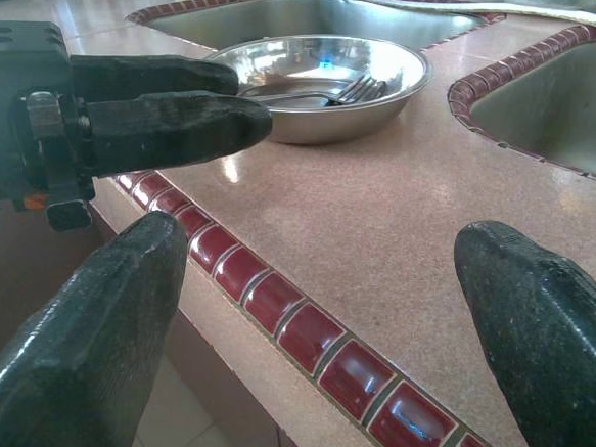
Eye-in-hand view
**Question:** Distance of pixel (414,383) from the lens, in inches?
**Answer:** 4.6 inches from the camera.

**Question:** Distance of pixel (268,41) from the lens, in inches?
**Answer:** 11.7 inches from the camera.

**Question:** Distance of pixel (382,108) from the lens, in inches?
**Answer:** 8.1 inches from the camera.

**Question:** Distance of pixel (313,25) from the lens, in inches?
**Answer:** 27.7 inches from the camera.

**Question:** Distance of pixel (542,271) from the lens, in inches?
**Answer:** 2.8 inches from the camera.

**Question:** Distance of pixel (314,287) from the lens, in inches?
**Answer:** 5.7 inches from the camera.

